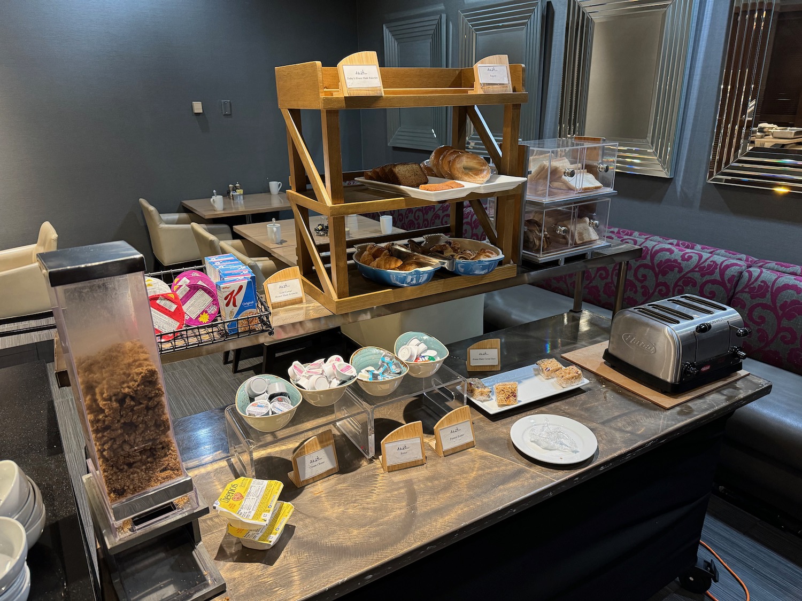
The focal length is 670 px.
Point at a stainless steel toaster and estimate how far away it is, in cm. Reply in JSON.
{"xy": [676, 342], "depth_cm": 163.9}
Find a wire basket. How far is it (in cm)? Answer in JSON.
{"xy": [213, 326], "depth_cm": 133.9}
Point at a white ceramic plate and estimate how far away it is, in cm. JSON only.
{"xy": [525, 389], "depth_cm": 173.7}
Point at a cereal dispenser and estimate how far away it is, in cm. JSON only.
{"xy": [117, 384], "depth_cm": 105.1}
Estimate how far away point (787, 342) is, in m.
2.411
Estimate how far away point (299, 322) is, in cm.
141.8
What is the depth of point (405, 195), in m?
1.490
